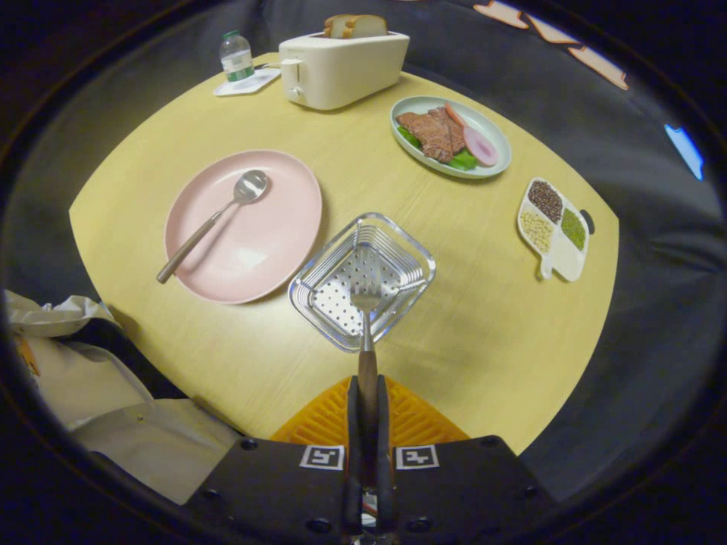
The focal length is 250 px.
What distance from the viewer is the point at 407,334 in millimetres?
280

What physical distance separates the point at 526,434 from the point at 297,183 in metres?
0.56

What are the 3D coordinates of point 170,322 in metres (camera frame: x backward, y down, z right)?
(-0.269, 0.078, -0.278)

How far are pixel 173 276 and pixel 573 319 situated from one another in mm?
616

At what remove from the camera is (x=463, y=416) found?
0.26 m

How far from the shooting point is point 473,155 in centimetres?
30.3

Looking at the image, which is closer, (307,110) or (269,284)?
(269,284)

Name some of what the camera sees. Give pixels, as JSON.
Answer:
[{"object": "fork", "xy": [366, 318]}, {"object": "wire holder", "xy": [405, 250]}]

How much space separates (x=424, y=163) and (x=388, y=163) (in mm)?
52

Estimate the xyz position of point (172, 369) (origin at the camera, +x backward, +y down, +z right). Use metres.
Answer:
(-0.257, 0.158, -0.286)

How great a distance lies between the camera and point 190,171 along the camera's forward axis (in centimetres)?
30.4

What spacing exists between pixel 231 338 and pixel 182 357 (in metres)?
0.10

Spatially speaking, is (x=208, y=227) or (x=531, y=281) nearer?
(x=208, y=227)

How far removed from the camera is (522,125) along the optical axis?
0.42 metres

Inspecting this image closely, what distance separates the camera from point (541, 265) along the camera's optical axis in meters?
0.28

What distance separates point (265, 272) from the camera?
0.903ft

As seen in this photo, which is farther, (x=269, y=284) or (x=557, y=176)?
(x=557, y=176)

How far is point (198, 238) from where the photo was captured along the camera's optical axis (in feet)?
0.81
